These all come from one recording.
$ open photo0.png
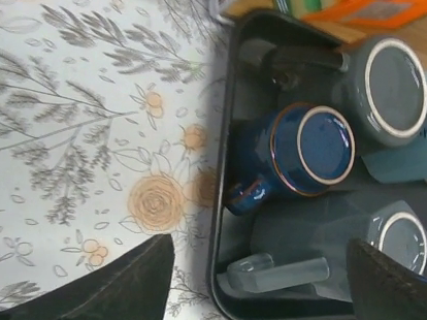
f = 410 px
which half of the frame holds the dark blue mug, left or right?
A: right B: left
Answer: A
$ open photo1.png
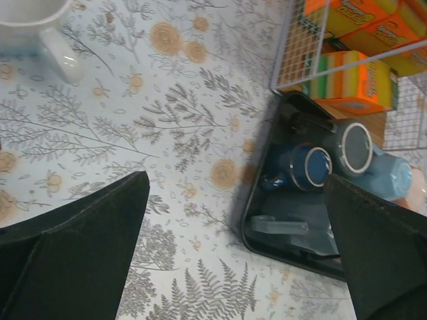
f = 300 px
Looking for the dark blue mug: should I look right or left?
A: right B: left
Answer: A
